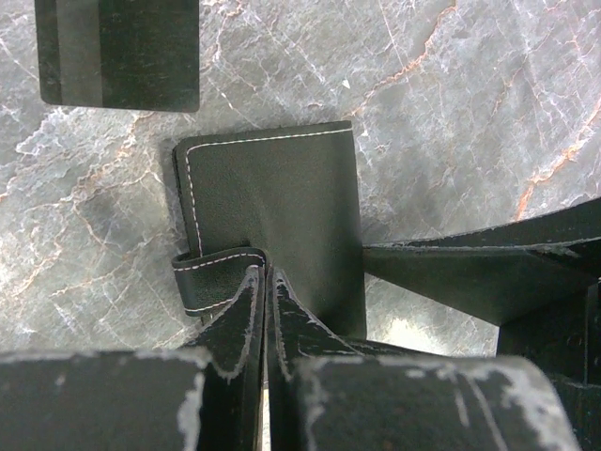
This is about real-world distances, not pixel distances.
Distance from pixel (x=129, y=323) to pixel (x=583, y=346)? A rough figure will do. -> Estimated: 0.16 meters.
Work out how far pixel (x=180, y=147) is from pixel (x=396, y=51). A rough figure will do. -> roughly 0.11 meters
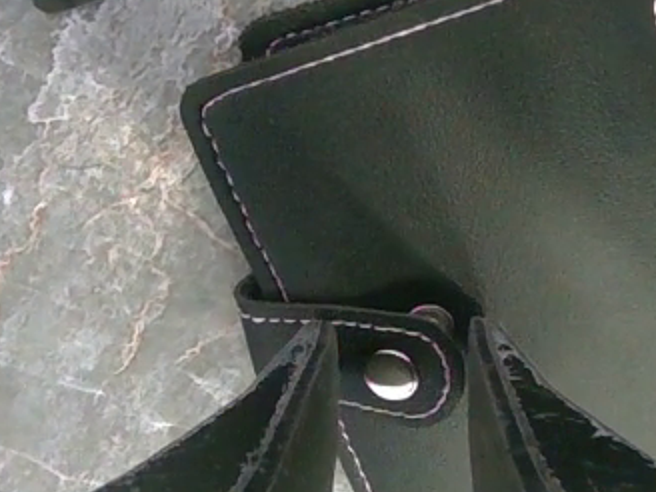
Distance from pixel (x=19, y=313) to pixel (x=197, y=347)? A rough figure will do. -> Estimated: 0.03 meters.
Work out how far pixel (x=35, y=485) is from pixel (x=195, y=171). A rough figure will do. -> roughly 0.07 meters
